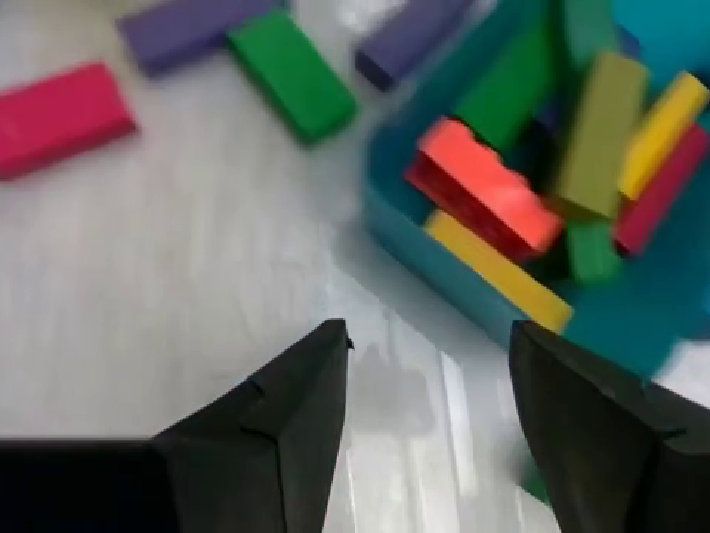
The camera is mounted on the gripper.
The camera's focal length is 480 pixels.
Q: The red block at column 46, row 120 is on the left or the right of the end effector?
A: left
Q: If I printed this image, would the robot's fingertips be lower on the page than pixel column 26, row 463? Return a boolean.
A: false
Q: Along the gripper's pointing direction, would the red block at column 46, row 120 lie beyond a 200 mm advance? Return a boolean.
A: false
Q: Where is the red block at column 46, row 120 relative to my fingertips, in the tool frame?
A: left: 145 mm; up: 43 mm; forward: 105 mm
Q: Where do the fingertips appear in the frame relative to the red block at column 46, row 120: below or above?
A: below
